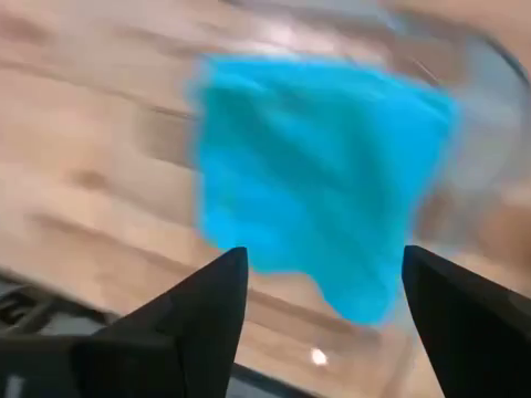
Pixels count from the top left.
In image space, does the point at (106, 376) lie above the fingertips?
Nope.
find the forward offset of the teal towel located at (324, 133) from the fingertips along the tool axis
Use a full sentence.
The fingertips would come level with the teal towel located at (324, 133) after a forward move of 9.4 cm.
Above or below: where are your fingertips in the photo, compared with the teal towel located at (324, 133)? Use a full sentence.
The fingertips appear below the teal towel located at (324, 133) in the photo.
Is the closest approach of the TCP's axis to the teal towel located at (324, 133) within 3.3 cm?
Yep.
